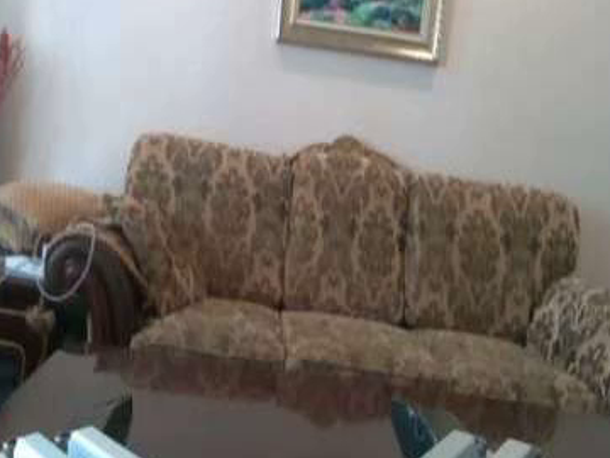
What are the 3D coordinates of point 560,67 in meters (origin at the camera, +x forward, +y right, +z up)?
(2.889, 1.240, 0.601)

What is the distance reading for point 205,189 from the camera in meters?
2.450

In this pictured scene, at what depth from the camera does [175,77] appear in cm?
271.8

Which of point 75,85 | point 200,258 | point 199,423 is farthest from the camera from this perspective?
point 75,85

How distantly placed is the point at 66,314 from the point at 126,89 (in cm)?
114.7

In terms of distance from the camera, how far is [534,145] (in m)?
2.897

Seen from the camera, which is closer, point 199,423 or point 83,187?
point 199,423

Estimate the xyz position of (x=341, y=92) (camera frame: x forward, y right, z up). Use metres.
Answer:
(2.802, 0.169, 0.514)

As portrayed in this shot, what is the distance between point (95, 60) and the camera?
8.777 feet

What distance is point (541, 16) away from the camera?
2868 millimetres

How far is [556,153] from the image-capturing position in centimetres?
290.8

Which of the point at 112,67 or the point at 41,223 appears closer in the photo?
the point at 41,223

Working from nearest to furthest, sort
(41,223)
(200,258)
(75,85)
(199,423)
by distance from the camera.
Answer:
(199,423) → (41,223) → (200,258) → (75,85)

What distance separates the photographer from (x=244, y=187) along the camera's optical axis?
2.477 meters

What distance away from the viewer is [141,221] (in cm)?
202.0

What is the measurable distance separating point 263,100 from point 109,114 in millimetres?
785

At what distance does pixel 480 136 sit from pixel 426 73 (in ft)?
1.177

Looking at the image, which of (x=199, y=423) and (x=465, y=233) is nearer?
(x=199, y=423)

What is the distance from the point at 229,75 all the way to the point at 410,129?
36.64 inches

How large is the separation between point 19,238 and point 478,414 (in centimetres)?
179.3

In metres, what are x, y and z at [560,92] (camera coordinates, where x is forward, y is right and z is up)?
(2.895, 1.243, 0.507)

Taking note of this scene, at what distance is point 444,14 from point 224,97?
112.9 cm

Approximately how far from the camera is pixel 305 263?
248.9 centimetres
